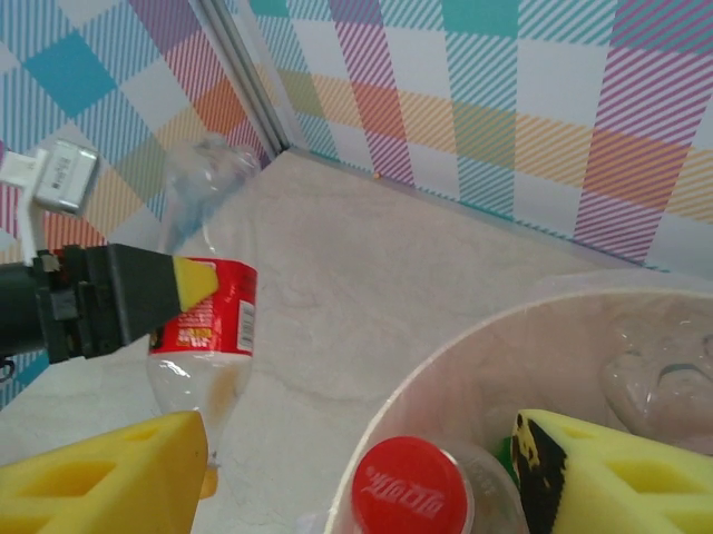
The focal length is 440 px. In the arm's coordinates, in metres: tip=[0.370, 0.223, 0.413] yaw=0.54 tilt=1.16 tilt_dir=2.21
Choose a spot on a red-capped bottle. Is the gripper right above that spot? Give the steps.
Red-capped bottle: at (407, 490)
Going straight down, the gripper lands at: (382, 469)
Error right in the picture ≈ 0.006 m
Error up in the picture ≈ -0.005 m
Picture right, in the arm's axes = (cos(yaw), sin(yaw)) = (cos(0.54), sin(0.54)) = (0.858, 0.514)
Picture up, in the arm's axes = (-sin(yaw), cos(yaw)) = (-0.514, 0.858)
Move = error right × picture right + error up × picture up = 0.006 × (0.858, 0.514) + (-0.005) × (-0.514, 0.858) = (0.008, -0.001) m
New position = tip + move = (0.370, 0.223) + (0.008, -0.001) = (0.378, 0.222) m
Length of the move = √(0.008² + (-0.001)²) = 0.008 m
Lined up (within 0.02 m)? 0.008 < 0.02, so yes
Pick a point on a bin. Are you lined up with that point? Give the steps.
Bin: at (446, 368)
Going straight down, the gripper lands at: (382, 469)
Error right in the picture ≈ 0.020 m
Error up in the picture ≈ 0.068 m
Picture right, in the arm's axes = (cos(yaw), sin(yaw)) = (cos(0.54), sin(0.54)) = (0.858, 0.514)
Picture up, in the arm's axes = (-sin(yaw), cos(yaw)) = (-0.514, 0.858)
Move = error right × picture right + error up × picture up = 0.020 × (0.858, 0.514) + 0.068 × (-0.514, 0.858) = (-0.018, 0.069) m
New position = tip + move = (0.370, 0.223) + (-0.018, 0.069) = (0.352, 0.292) m
Length of the move = √((-0.018)² + 0.069²) = 0.071 m
Lined up (within 0.02 m)? 0.071 ≥ 0.02, so no
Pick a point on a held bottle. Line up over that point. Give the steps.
Held bottle: at (206, 323)
Going straight down, the gripper lands at: (382, 469)
Error right in the picture ≈ -0.128 m
Error up in the picture ≈ 0.123 m
Picture right, in the arm's axes = (cos(yaw), sin(yaw)) = (cos(0.54), sin(0.54)) = (0.858, 0.514)
Picture up, in the arm's axes = (-sin(yaw), cos(yaw)) = (-0.514, 0.858)
Move = error right × picture right + error up × picture up = -0.128 × (0.858, 0.514) + 0.123 × (-0.514, 0.858) = (-0.173, 0.040) m
New position = tip + move = (0.370, 0.223) + (-0.173, 0.040) = (0.197, 0.263) m
Length of the move = √((-0.173)² + 0.040²) = 0.178 m
Lined up before the move (within 0.02 m)? 0.178 ≥ 0.02, so no
